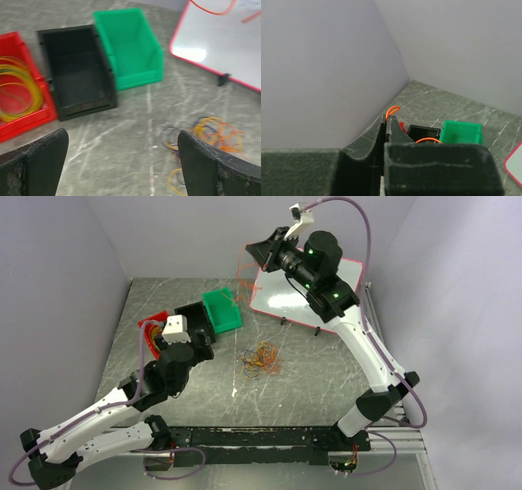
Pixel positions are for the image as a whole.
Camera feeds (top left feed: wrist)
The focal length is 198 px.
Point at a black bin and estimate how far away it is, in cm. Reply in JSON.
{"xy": [76, 70], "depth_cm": 45.6}
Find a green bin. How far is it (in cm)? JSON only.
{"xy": [129, 47], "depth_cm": 51.6}
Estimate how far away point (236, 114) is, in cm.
49.9
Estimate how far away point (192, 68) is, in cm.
53.5
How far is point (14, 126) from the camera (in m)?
0.34
